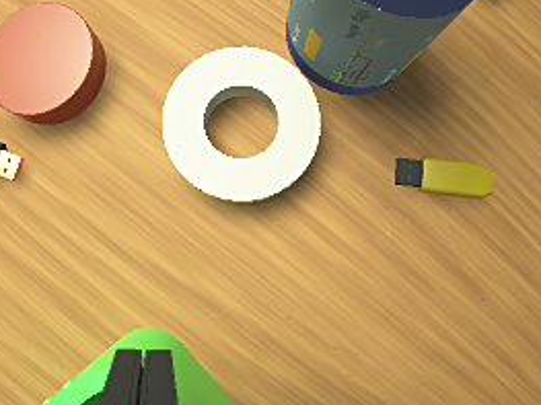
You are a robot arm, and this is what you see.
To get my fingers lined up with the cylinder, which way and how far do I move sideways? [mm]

For the cylinder: 55 millimeters left.

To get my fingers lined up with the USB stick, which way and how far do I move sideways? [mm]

For the USB stick: 126 millimeters right.

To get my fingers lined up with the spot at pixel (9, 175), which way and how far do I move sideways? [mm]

For the spot at pixel (9, 175): 76 millimeters left.

